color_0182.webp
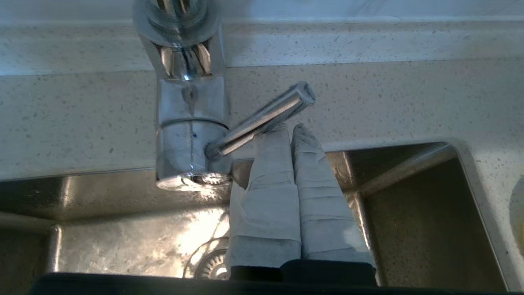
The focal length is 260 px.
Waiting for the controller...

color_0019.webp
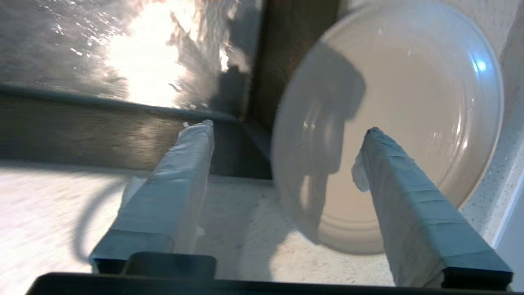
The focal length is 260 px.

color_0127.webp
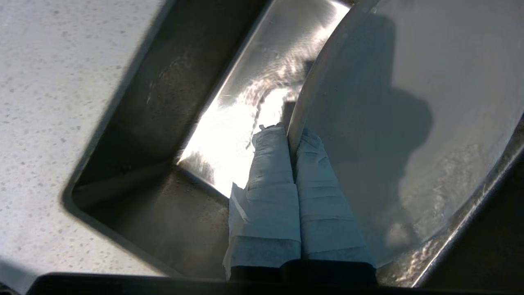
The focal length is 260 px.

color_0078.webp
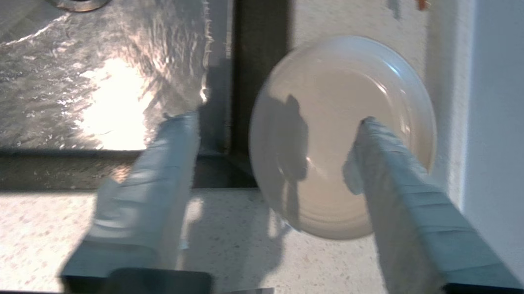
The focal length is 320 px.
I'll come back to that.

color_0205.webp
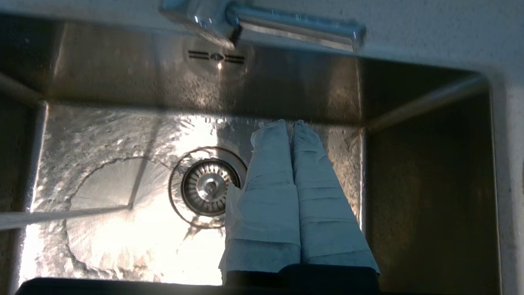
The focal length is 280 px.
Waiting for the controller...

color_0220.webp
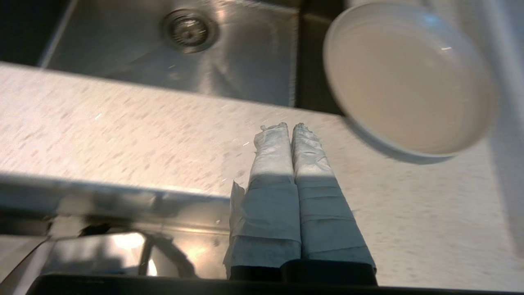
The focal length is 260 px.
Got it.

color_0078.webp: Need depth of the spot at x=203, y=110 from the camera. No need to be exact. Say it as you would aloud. Fifty centimetres.
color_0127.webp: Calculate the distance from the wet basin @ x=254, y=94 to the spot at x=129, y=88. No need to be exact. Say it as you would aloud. Twenty-one centimetres.
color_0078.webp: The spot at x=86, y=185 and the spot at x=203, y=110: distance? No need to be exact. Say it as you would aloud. Twenty-four centimetres.
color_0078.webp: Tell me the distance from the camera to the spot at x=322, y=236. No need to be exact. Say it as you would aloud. Thirty-one centimetres.
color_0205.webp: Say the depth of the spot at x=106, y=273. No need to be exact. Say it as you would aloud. Thirty-seven centimetres.
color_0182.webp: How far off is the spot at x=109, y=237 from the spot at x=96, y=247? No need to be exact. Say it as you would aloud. Two centimetres.
